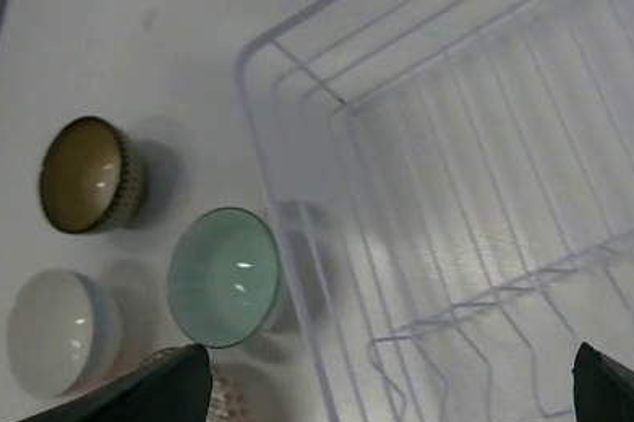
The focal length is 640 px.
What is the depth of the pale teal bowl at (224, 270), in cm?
53.5
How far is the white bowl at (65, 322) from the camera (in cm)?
58.3
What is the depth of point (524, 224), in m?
0.467
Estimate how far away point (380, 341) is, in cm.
50.3
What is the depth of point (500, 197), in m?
0.477
